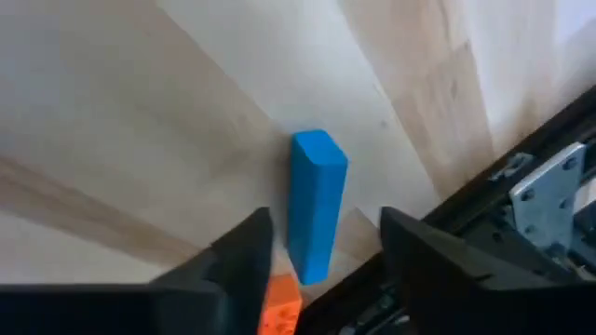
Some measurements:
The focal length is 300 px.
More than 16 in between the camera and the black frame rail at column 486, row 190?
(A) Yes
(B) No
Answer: (B) No
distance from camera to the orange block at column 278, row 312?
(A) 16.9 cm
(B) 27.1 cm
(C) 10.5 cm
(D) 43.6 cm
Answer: (A) 16.9 cm
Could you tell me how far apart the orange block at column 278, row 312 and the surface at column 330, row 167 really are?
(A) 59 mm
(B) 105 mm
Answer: (B) 105 mm
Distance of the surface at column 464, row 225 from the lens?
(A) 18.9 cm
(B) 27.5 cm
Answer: (A) 18.9 cm
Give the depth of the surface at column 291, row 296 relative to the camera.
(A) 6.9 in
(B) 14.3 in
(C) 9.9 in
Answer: (A) 6.9 in
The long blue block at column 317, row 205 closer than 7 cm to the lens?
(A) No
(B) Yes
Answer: (A) No
